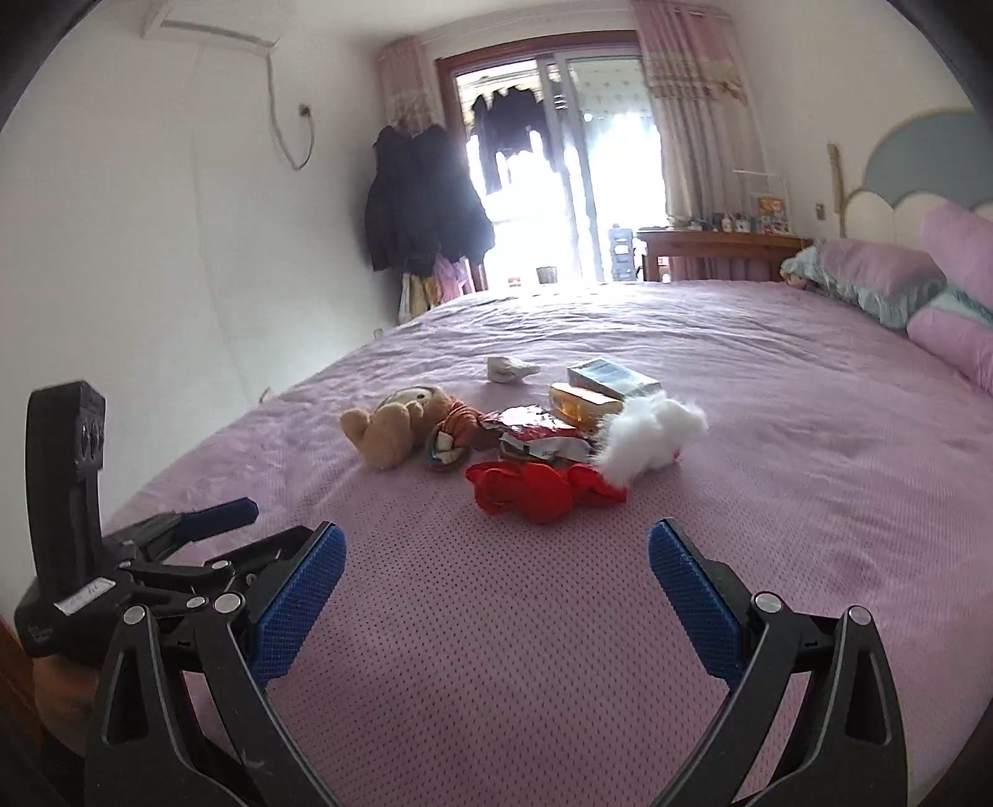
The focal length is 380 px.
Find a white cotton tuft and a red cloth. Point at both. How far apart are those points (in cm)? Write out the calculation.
White cotton tuft: at (643, 438), depth ≈ 25.6 cm
Red cloth: at (539, 491), depth ≈ 25.6 cm
Gap across the image ≈ 8.3 cm
Depth gap = 25.6 − 25.6 = 0.0 cm
Total distance = √(gap across the image² + depth gap²) = √(8.3² + 0.0²) = 8.3 cm
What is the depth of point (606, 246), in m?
2.11
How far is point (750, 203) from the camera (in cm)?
177.6
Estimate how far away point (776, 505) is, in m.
0.23
